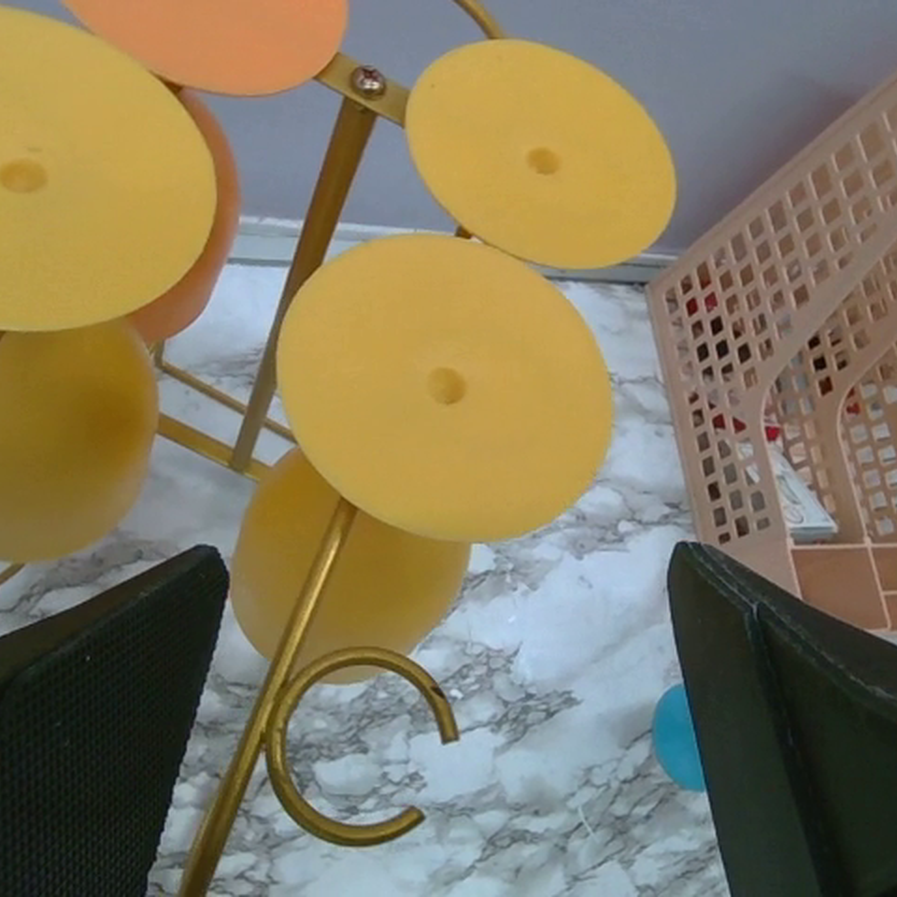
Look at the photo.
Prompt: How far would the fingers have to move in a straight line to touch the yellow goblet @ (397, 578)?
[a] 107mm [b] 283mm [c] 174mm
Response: [a] 107mm

